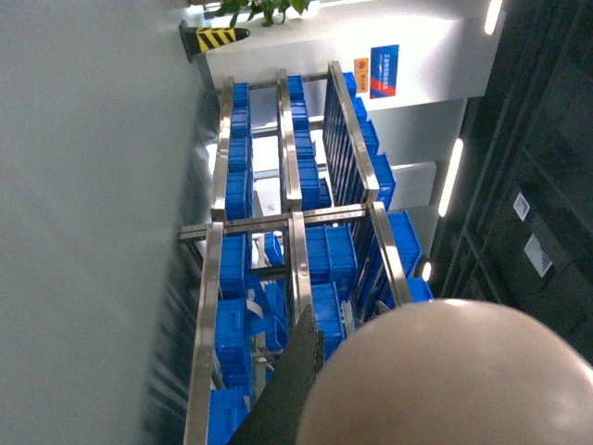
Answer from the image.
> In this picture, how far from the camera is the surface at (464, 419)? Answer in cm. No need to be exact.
Around 7 centimetres.
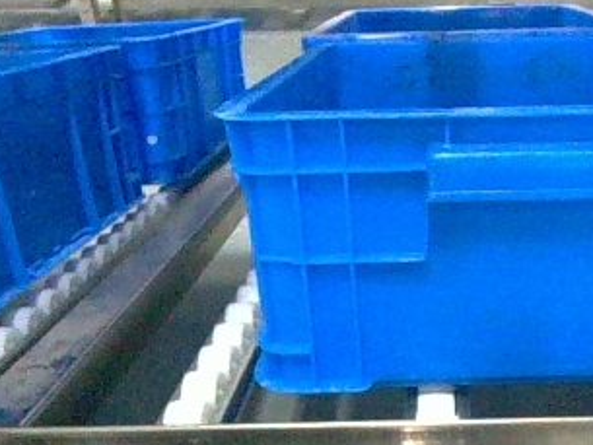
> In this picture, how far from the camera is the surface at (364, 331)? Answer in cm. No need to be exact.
Around 44 centimetres.
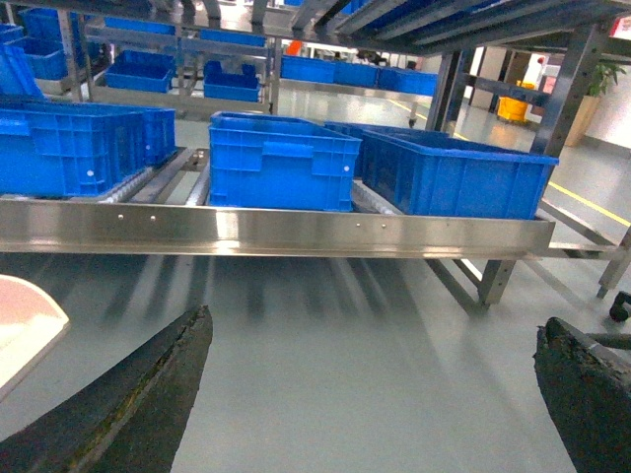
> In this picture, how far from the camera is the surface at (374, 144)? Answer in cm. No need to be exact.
Around 114 centimetres.
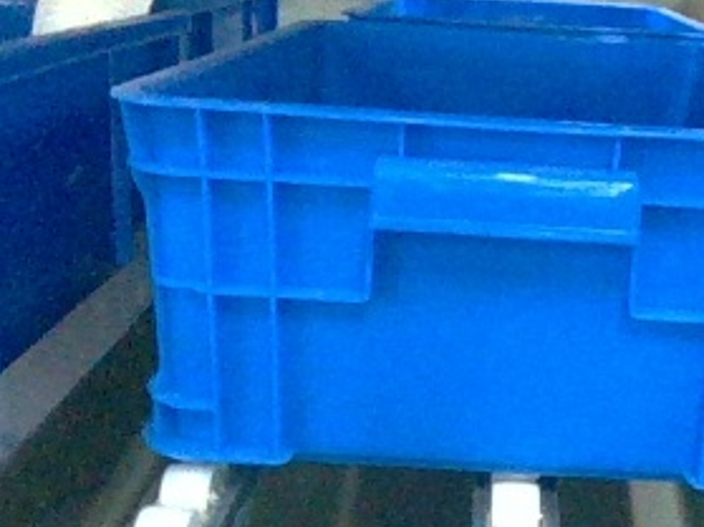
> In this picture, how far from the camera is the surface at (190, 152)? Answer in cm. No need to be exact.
Around 42 centimetres.
